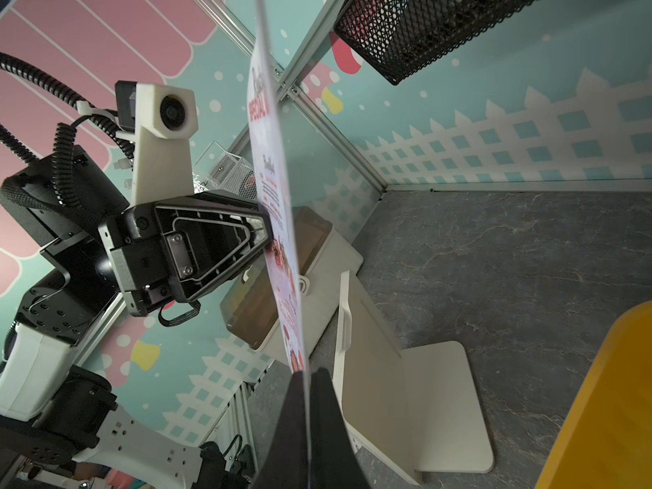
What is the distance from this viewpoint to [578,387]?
312 millimetres

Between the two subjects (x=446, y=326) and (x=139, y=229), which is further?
(x=446, y=326)

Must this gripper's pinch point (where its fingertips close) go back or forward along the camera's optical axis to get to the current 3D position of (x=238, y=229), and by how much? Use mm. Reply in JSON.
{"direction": "forward", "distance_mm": 92}

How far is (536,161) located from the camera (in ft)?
1.591

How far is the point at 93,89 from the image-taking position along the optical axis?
1.912 ft

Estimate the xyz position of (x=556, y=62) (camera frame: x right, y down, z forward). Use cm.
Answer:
(28.4, -20.9, 35.0)

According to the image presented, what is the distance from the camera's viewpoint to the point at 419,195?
0.710 metres

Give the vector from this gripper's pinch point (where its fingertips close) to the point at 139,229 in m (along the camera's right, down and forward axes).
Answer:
(-0.117, -0.057, 0.075)

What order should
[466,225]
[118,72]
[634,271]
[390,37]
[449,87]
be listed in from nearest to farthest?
[390,37] → [634,271] → [449,87] → [466,225] → [118,72]

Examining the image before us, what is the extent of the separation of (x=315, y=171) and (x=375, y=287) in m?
0.383

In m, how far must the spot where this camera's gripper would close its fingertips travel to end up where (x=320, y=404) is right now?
0.020

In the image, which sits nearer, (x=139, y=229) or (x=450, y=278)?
(x=139, y=229)

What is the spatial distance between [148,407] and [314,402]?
898mm

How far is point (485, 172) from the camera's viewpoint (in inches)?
22.82

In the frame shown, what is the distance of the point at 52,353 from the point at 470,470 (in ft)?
1.596

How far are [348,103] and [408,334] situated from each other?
1.696 feet

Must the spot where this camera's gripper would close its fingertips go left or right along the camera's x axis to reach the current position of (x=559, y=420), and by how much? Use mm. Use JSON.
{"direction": "right", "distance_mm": 250}

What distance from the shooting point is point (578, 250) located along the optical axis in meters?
0.383

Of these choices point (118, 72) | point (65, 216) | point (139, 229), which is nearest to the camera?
point (139, 229)

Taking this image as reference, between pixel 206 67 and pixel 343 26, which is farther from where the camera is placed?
pixel 206 67

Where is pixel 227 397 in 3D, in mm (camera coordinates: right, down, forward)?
(-301, 435, 829)

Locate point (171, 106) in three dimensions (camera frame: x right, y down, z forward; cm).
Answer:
(-11.0, -9.1, 18.5)

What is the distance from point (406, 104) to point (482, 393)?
1.599 ft

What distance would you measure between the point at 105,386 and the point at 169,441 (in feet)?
0.462

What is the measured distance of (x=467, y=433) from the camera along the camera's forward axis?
1.167 ft

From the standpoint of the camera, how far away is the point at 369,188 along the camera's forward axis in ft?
3.024

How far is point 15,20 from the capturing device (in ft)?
1.679
